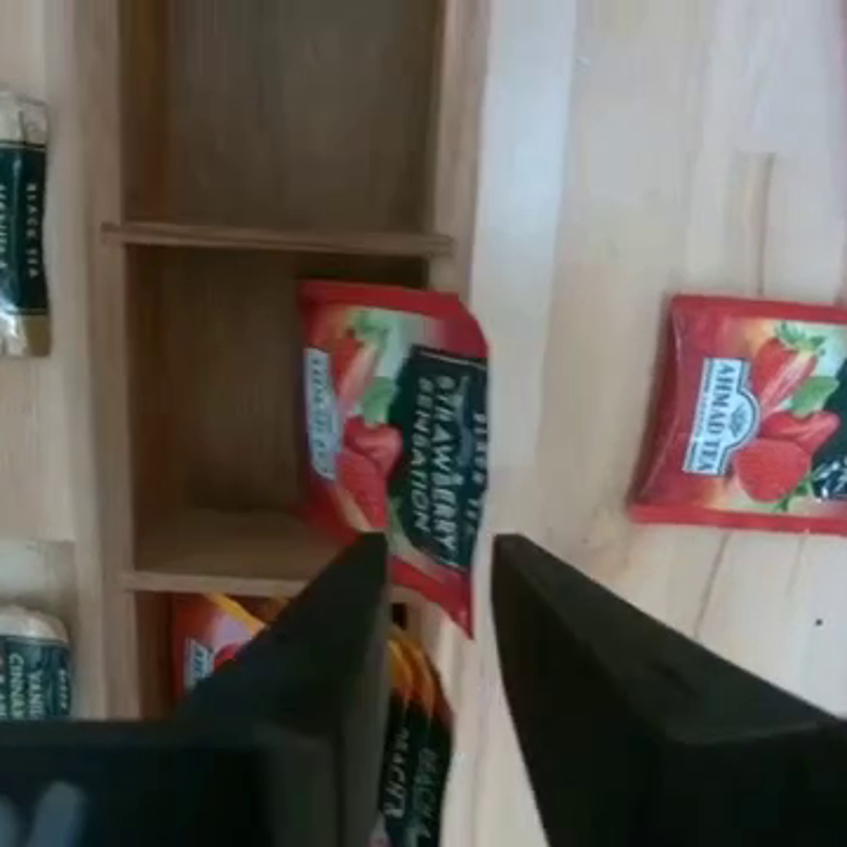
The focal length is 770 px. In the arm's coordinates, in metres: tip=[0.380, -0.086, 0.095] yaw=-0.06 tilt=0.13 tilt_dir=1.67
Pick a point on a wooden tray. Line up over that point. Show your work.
Wooden tray: pixel (104, 403)
Going straight down, the gripper lands at: (426, 473)
Error right in the image ≈ -0.068 m
Error up in the image ≈ 0.011 m
Image right, in the arm's axes = (cos(yaw), sin(yaw)) = (cos(-0.06), sin(-0.06)) = (0.998, -0.060)
Image up, in the arm's axes = (-sin(yaw), cos(yaw)) = (0.060, 0.998)
Move = error right × image right + error up × image up = -0.068 × (0.998, -0.060) + 0.011 × (0.060, 0.998) = (-0.067, 0.015) m
New position = tip + move = (0.380, -0.086) + (-0.067, 0.015) = (0.313, -0.071) m
Length of the move = √((-0.067)² + 0.015²) = 0.069 m
Lined up to begin with (within 0.02 m)? 0.069 ≥ 0.02, so no
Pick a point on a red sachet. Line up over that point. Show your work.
Red sachet: pixel (396, 441)
Going straight down, the gripper lands at: (426, 473)
Error right in the image ≈ -0.006 m
Error up in the image ≈ 0.004 m
Image right, in the arm's axes = (cos(yaw), sin(yaw)) = (cos(-0.06), sin(-0.06)) = (0.998, -0.060)
Image up, in the arm's axes = (-sin(yaw), cos(yaw)) = (0.060, 0.998)
Move = error right × image right + error up × image up = -0.006 × (0.998, -0.060) + 0.004 × (0.060, 0.998) = (-0.006, 0.004) m
New position = tip + move = (0.380, -0.086) + (-0.006, 0.004) = (0.374, -0.082) m
Length of the move = √((-0.006)² + 0.004²) = 0.007 m
Lined up to begin with (within 0.02 m)? 0.007 < 0.02, so yes
